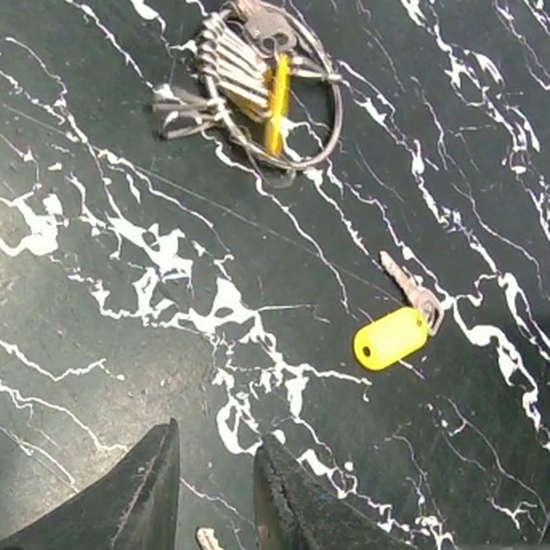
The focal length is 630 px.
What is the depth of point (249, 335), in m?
0.276
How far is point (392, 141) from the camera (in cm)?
34.7
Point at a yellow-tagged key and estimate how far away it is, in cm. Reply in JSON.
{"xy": [395, 335], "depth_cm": 31.6}
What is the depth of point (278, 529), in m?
0.088
